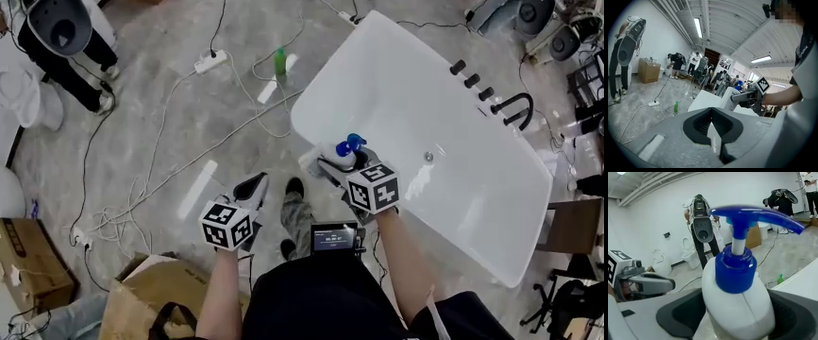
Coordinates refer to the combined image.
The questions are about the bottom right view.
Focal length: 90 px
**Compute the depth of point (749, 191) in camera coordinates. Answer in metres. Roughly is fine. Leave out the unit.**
2.2

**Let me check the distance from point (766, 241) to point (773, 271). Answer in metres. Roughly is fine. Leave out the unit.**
1.3

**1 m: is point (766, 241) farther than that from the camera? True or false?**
true

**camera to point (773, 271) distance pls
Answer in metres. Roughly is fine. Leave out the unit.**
1.1

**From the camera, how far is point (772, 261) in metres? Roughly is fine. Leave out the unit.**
1.4

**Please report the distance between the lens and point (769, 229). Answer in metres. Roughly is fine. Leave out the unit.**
2.7

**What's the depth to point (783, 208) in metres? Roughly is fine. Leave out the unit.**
1.7

